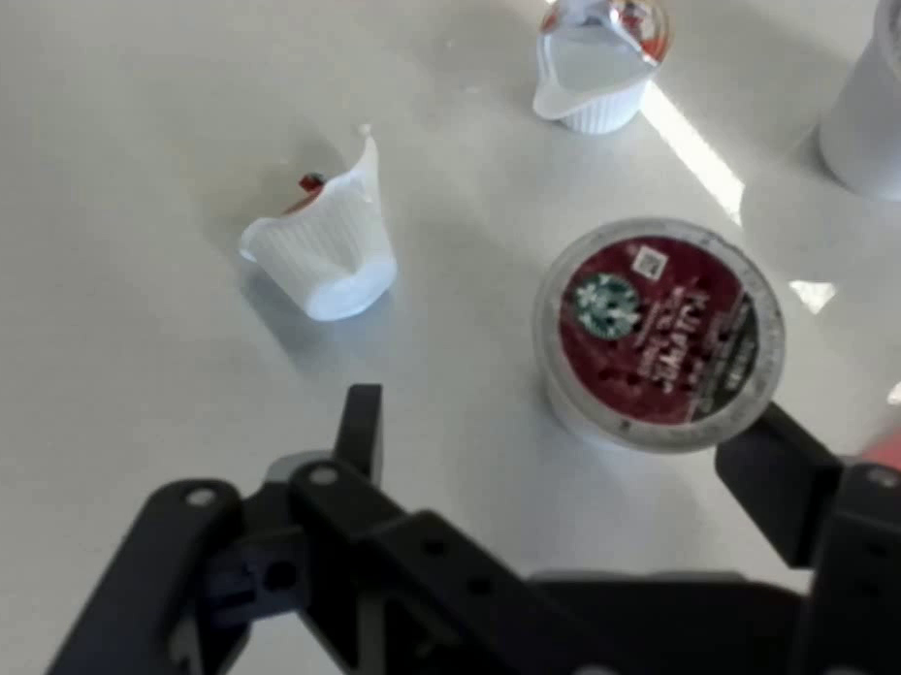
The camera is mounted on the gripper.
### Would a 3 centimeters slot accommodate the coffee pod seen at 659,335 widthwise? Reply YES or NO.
NO.

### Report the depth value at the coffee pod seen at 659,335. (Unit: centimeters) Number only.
14.8

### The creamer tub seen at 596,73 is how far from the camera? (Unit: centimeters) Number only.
18.1

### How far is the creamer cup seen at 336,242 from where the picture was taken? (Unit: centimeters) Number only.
18.6

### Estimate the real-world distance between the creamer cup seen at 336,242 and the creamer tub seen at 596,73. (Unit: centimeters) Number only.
8.0

